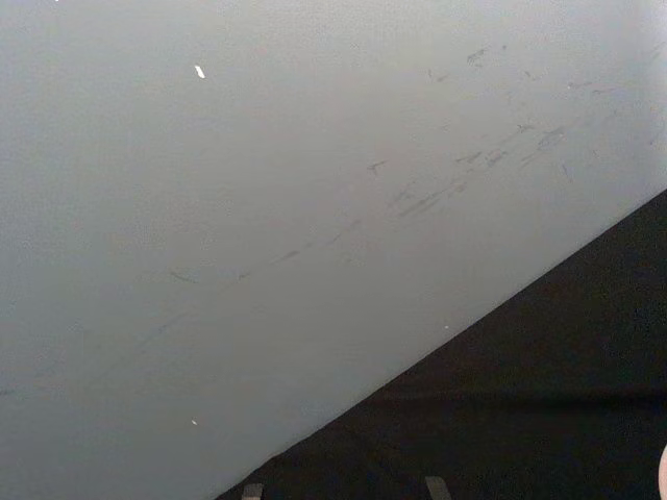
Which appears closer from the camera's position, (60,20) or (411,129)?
(60,20)

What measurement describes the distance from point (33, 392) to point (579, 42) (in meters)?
0.646

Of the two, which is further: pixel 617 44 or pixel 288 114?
pixel 617 44

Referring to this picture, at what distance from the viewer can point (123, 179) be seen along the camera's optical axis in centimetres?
33.2

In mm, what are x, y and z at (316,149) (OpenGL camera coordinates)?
(-18, 88, -382)

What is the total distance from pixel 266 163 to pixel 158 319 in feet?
0.553

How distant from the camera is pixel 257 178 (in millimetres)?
369

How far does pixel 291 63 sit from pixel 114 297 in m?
0.254

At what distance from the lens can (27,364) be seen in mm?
334

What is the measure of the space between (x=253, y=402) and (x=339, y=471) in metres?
0.147

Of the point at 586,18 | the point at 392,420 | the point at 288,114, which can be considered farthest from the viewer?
the point at 586,18

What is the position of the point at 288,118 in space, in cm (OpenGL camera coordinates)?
(-4.2, 11.3, -36.8)

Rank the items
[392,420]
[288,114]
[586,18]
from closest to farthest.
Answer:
[392,420], [288,114], [586,18]

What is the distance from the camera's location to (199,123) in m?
0.344

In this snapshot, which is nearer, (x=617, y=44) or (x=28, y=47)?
(x=28, y=47)

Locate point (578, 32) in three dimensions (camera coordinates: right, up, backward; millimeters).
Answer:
(274, 237, -456)

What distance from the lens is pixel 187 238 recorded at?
0.358 metres

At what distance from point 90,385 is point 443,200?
379mm

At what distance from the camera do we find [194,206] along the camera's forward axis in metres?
0.355

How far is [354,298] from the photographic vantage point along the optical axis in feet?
1.382

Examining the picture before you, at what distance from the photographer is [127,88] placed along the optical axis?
1.053 feet

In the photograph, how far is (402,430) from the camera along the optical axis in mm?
279

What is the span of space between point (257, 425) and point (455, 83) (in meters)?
0.392
